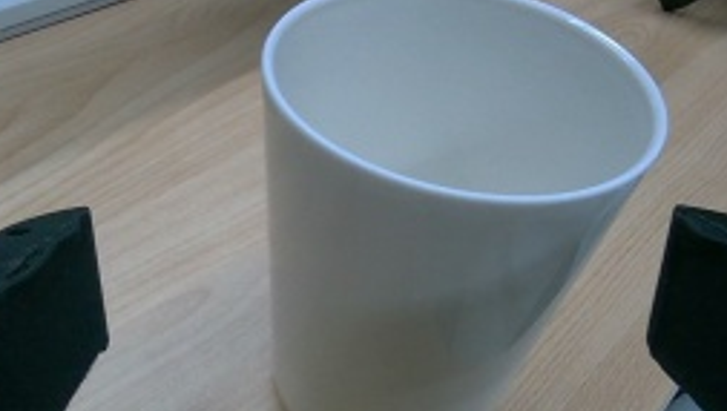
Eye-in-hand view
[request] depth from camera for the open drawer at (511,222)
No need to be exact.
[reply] I don't see any open drawer in this image.
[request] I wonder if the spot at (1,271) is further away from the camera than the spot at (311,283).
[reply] no
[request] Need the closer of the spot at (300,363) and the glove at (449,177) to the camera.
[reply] I don't see a glove.
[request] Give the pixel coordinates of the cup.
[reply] (446,208)
